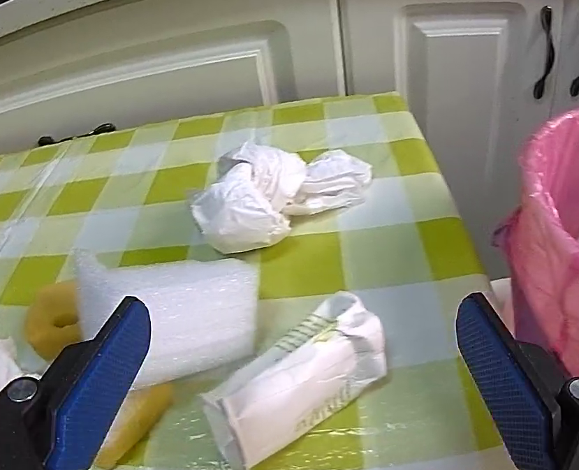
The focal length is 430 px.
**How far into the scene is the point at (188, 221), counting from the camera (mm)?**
Roughly 346 millimeters.

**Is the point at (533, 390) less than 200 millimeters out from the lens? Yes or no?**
Yes.

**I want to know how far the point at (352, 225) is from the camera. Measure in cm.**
Roughly 31.4 centimeters.

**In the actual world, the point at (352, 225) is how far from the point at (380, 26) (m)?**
Roughly 0.269 meters.

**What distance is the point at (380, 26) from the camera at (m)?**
Roughly 0.442 meters.

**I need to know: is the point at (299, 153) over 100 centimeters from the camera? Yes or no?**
No.

